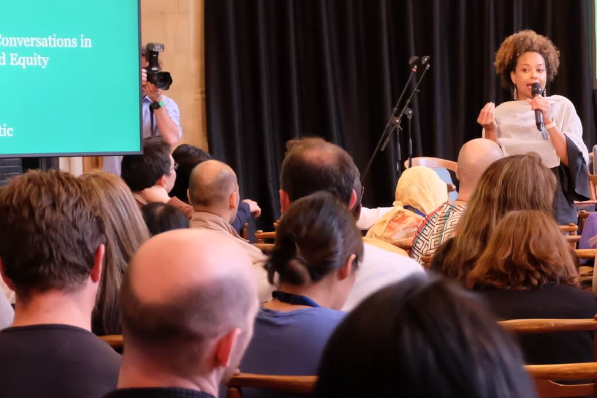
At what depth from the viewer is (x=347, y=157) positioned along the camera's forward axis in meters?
4.45

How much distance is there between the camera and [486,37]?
33.6 feet

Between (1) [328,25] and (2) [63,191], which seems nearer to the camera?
(2) [63,191]

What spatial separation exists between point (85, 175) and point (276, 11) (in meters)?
7.22

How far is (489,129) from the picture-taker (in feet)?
26.0

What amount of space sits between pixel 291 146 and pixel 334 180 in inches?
12.7

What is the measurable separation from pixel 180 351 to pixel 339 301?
4.23 feet

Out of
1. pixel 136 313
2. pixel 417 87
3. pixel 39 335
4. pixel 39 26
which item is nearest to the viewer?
pixel 136 313

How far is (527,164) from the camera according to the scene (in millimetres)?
4118

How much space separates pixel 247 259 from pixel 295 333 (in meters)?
0.88

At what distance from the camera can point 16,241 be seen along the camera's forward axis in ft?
8.65

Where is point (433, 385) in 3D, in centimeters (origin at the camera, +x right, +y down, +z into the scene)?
(12, 16, 118)

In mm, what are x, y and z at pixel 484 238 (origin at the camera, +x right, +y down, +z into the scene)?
(533, 113, 3886)

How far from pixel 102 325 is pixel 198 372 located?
150cm

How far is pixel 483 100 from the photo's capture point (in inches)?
405

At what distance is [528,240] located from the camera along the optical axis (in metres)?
3.47

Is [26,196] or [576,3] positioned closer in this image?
[26,196]

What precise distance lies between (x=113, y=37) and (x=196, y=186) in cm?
149

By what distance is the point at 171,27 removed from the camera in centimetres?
1012

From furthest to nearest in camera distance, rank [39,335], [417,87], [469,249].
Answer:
[417,87] > [469,249] > [39,335]

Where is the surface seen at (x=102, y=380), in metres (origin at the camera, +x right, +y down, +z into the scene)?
(-0.34, 0.31, 2.38)

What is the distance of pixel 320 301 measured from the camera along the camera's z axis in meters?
3.07

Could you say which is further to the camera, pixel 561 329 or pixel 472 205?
pixel 472 205
